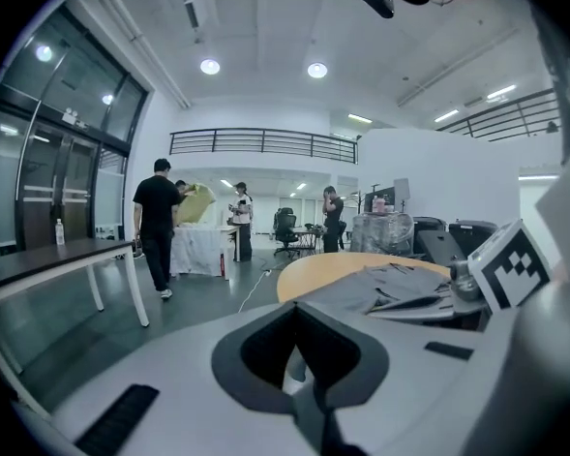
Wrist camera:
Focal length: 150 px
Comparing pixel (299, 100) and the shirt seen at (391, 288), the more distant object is pixel (299, 100).
